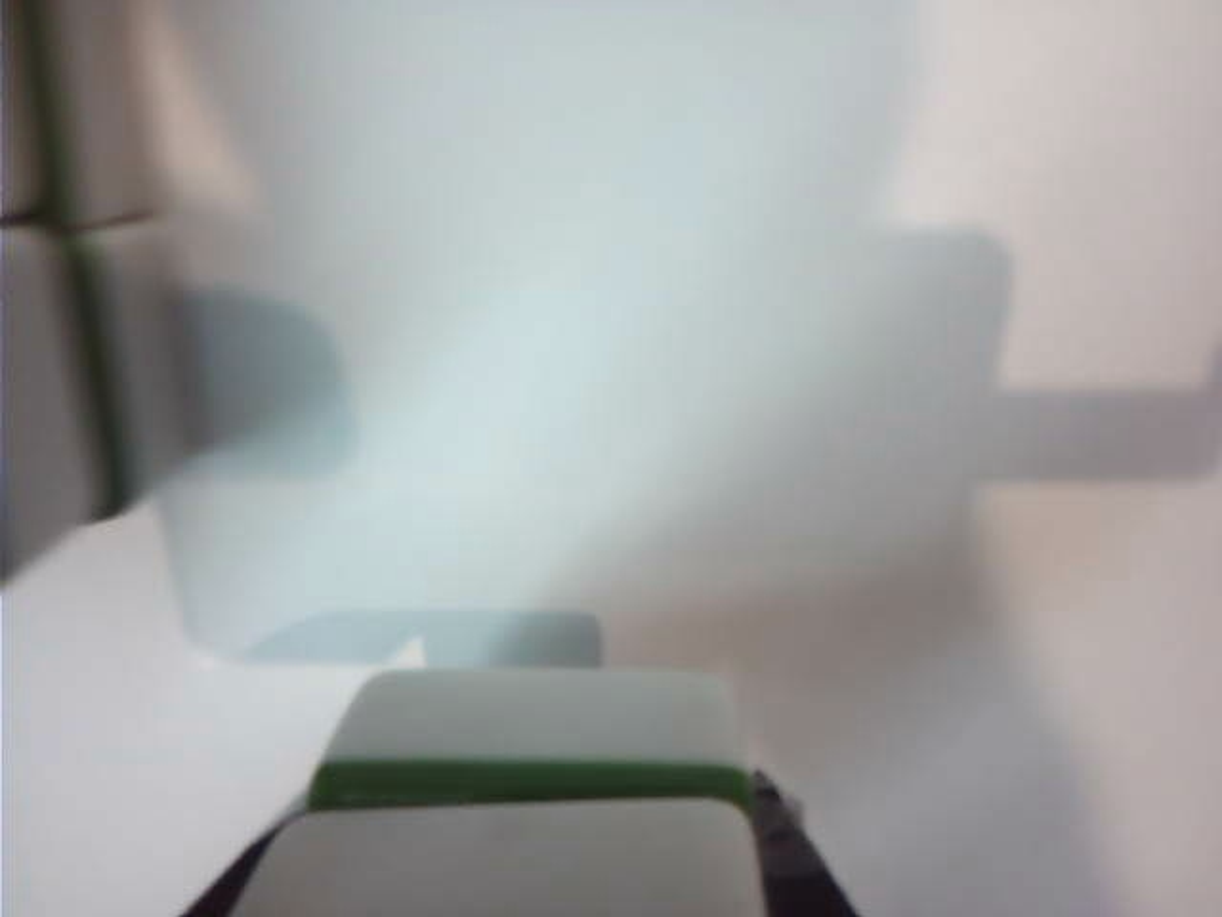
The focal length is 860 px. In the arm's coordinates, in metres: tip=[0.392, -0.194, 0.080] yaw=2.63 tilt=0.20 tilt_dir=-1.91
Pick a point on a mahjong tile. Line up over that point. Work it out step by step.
Mahjong tile: at (526, 831)
Where the gripper would land: (578, 624)
Error right in the image ~ 0.001 m
Error up in the image ~ 0.011 m (as if seen from straight overhead; perspective puts the point's pixel below the landing spot)
Image right, in the arm's axes = (cos(yaw), sin(yaw)) = (cos(2.63), sin(2.63)) = (-0.872, 0.490)
Image up, in the arm's axes = (-sin(yaw), cos(yaw)) = (-0.490, -0.872)
Move = error right * image right + error up * image up = 0.001 * (-0.872, 0.490) + 0.011 * (-0.490, -0.872) = (-0.006, -0.009) m
Target = tip + move = (0.392, -0.194) + (-0.006, -0.009) = (0.386, -0.203) m
Length of the move = sqrt((-0.006)**2 + (-0.009)**2) = 0.011 m
Lined up before moving (within 0.02 m)? 0.011 < 0.02, so yes
